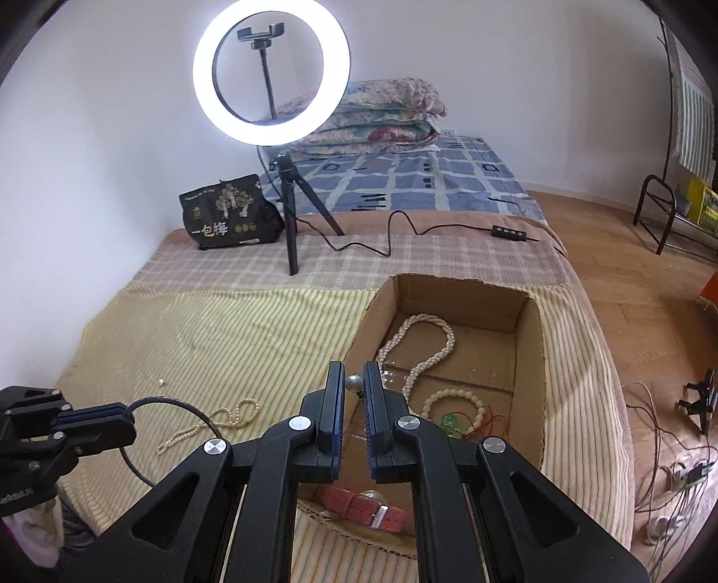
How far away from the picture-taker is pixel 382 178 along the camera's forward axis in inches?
30.98

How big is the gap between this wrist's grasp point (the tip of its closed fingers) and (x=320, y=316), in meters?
0.237

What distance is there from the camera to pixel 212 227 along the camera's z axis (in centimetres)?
53.8

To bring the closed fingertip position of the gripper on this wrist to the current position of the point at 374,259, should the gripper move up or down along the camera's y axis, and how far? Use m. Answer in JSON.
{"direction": "up", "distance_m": 0.100}

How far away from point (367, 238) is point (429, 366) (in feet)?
0.949

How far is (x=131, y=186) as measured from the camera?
51.0 centimetres

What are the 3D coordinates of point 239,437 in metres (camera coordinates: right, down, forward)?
(-0.121, 0.148, 0.250)

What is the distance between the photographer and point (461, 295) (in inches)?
11.36

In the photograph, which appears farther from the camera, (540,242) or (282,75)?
(282,75)

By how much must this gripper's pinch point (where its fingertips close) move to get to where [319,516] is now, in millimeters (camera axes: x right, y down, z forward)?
(-24, 111, 14)

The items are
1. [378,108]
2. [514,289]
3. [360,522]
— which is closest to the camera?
[360,522]

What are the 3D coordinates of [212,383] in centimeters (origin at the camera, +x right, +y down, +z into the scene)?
(-17.7, 10.7, 30.4)

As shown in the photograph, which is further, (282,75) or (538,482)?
(282,75)

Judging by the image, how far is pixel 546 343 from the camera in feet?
0.878

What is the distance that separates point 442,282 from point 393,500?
0.223 metres

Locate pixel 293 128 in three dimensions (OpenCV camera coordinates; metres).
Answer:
(-0.086, -0.244, 0.339)

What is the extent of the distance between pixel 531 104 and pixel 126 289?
186.7cm

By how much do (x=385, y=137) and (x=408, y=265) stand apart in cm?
80.3

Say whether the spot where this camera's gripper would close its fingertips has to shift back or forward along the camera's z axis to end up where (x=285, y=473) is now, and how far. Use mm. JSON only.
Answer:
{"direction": "back", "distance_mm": 71}

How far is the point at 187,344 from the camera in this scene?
0.363m

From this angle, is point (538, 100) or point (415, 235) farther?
point (538, 100)

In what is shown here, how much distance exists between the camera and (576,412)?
200 mm

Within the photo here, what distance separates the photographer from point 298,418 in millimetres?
80

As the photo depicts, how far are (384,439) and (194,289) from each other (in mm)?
503

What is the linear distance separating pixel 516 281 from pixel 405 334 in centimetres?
19.8

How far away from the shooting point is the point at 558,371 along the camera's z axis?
0.240 meters

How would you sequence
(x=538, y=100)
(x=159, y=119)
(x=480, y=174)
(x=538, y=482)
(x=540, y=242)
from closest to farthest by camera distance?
(x=538, y=482) < (x=540, y=242) < (x=159, y=119) < (x=480, y=174) < (x=538, y=100)
